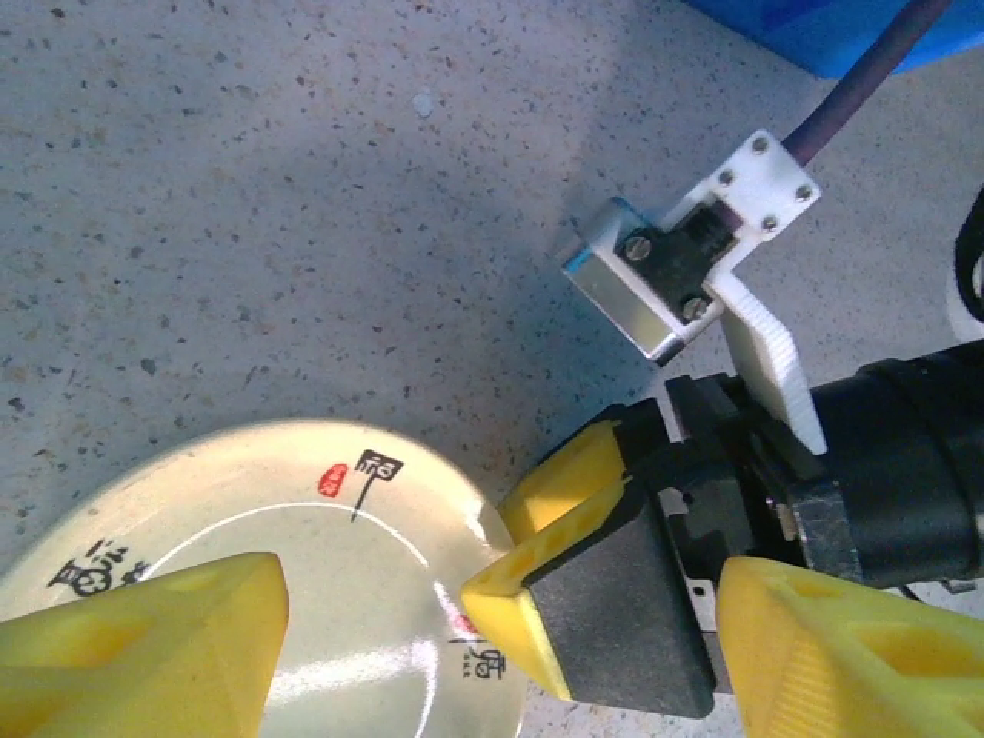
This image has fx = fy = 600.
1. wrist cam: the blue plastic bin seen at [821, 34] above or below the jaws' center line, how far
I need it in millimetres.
Up by 87 millimeters.
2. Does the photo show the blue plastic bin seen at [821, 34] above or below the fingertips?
Above.
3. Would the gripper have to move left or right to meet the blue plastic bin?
Right.
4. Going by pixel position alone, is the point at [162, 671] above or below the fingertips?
Below.
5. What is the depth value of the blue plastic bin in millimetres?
291 millimeters.
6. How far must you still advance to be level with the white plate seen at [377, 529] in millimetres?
71 millimeters.
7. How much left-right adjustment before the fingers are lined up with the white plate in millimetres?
Left by 37 millimeters.
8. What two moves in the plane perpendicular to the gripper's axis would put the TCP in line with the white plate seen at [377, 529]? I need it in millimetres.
Left by 37 millimeters, then down by 53 millimeters.
